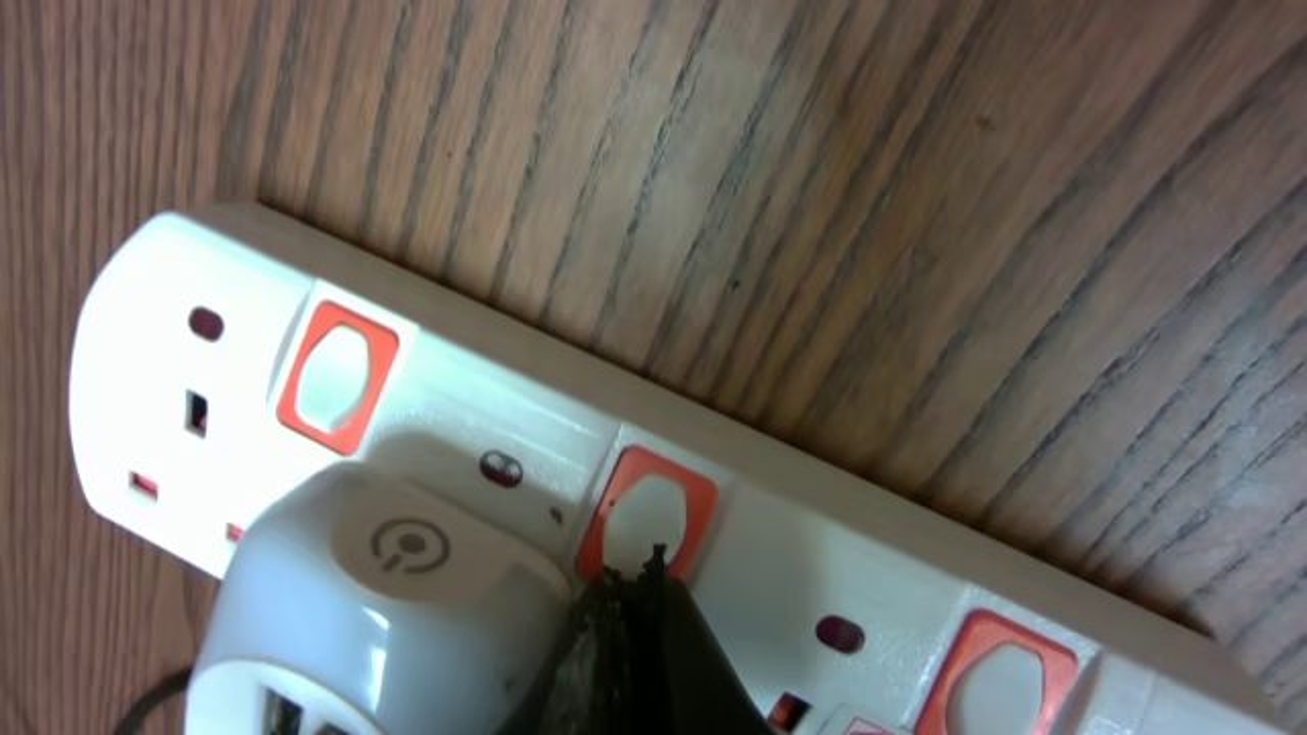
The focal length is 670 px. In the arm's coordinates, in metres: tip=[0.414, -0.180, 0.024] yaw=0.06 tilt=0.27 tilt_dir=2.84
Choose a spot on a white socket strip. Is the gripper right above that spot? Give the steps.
White socket strip: at (991, 646)
Spot straight below the gripper: (687, 502)
Offset right in the picture ≈ 0.047 m
Offset up in the picture ≈ -0.003 m
Picture right, in the arm's axes = (cos(yaw), sin(yaw)) = (cos(0.06), sin(0.06)) = (0.998, 0.060)
Picture up, in the arm's axes = (-sin(yaw), cos(yaw)) = (-0.060, 0.998)
Move = offset right × picture right + offset up × picture up = 0.047 × (0.998, 0.060) + (-0.003) × (-0.060, 0.998) = (0.047, 0.000) m
Target = tip + move = (0.414, -0.180) + (0.047, 0.000) = (0.461, -0.180) m
Length of the move = √(0.047² + 0.000²) = 0.047 m
Lined up (within 0.02 m)? 0.047 ≥ 0.02, so no
